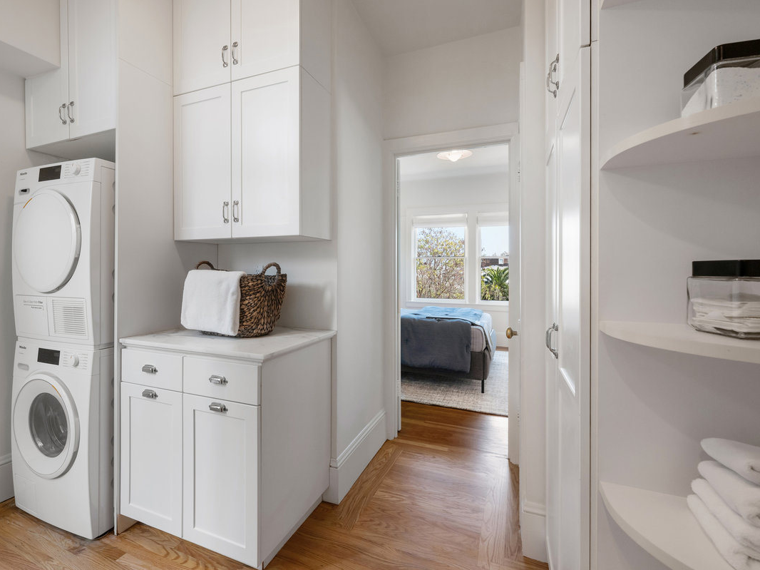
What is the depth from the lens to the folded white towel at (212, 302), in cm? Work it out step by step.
Edge pixels: (215, 270), (208, 332)
Real size parallel to the image plane ≈ 29.9 cm
Apparent size = sqrt((215 - 208)^2 + (332 - 270)^2) = 62 px
Focal length ≈ 370 px
Distance from the camera = focal length * real size / apparent size = 370 * 29.9 / 62 = 178.4 cm
